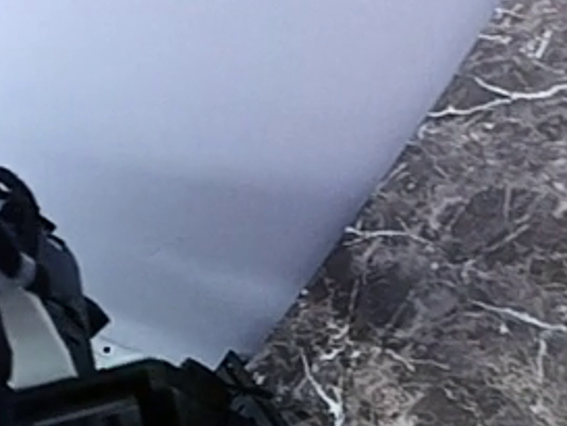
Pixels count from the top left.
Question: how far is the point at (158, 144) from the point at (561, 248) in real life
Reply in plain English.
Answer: Measured point to point, the point at (561, 248) and the point at (158, 144) are 42.7 centimetres apart.

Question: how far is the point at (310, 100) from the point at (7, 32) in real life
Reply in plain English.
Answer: Measured point to point, the point at (7, 32) and the point at (310, 100) are 33.5 centimetres apart.

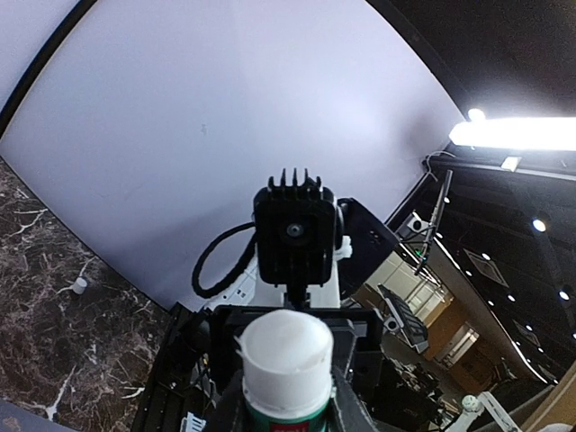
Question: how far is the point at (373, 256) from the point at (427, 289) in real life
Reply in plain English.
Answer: Measured point to point, the point at (427, 289) and the point at (373, 256) are 536.7 centimetres apart.

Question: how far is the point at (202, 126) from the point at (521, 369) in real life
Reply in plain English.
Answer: Measured point to point, the point at (521, 369) and the point at (202, 126) are 662.2 centimetres apart.

